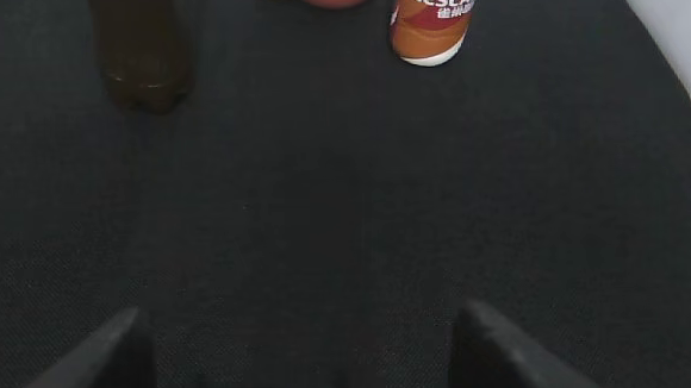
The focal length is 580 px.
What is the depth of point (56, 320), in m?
0.267
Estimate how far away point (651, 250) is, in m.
0.306
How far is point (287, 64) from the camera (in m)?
0.377
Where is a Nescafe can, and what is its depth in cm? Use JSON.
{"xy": [437, 12], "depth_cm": 35.0}
